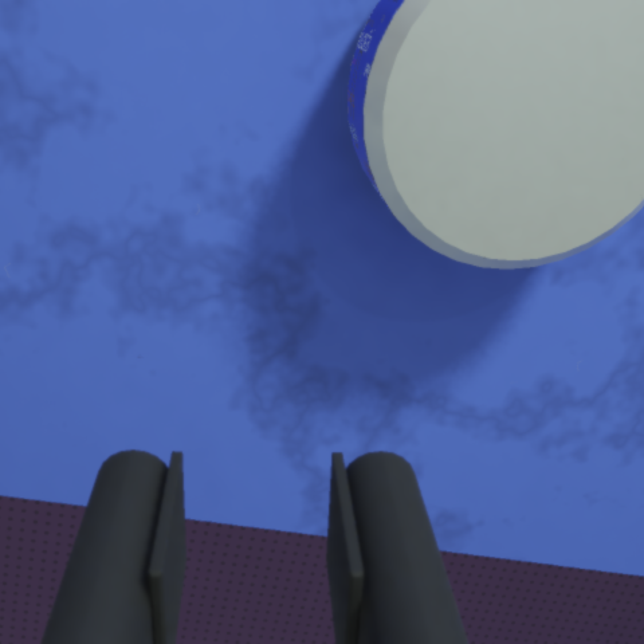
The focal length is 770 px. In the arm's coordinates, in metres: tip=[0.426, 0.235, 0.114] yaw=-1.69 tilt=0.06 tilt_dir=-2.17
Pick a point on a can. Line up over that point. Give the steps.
Can: pixel (522, 118)
Going straight down, the gripper lands at: (238, 246)
Gap right in the image ≈ 0.069 m
Gap up in the image ≈ 0.046 m
Image right, in the arm's axes = (cos(yaw), sin(yaw)) = (cos(-1.69), sin(-1.69)) = (-0.119, -0.993)
Image up, in the arm's axes = (-sin(yaw), cos(yaw)) = (0.993, -0.119)
Move = gap right * image right + gap up * image up = 0.069 * (-0.119, -0.993) + 0.046 * (0.993, -0.119) = (0.037, -0.074) m
New position = tip + move = (0.426, 0.235) + (0.037, -0.074) = (0.463, 0.161) m
Length of the move = sqrt(0.037^2 + (-0.074)^2) = 0.083 m
Already lined up (within 0.02 m)? 0.083 >= 0.02, so no
